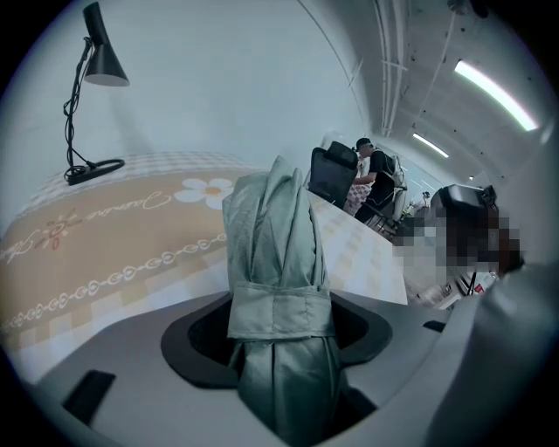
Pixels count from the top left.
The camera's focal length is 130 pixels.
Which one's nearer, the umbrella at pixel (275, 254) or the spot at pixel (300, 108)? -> Should be the umbrella at pixel (275, 254).
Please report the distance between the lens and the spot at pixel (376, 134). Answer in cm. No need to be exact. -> 334 cm.
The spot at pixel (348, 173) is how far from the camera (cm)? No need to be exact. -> The spot at pixel (348, 173) sits about 109 cm away.
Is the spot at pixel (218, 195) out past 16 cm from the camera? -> Yes
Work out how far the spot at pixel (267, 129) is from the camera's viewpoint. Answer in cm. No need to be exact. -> Estimated at 93 cm.
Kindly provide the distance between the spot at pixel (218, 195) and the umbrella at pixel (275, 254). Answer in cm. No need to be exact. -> 25 cm or so.
